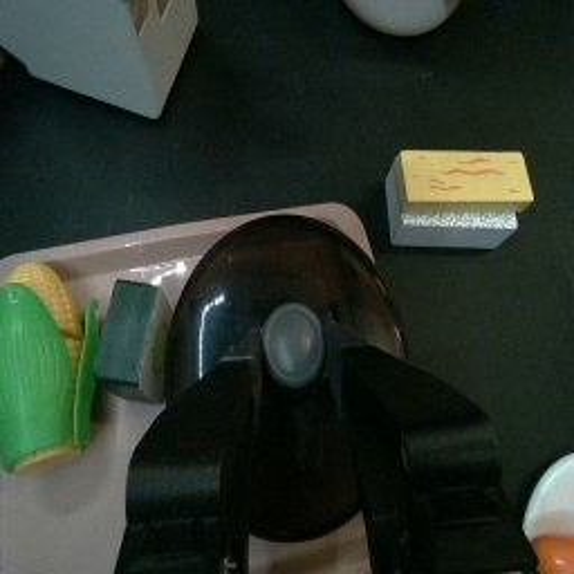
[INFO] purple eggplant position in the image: purple eggplant not visible
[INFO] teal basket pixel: teal basket not visible
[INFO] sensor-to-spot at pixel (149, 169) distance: 0.240 meters
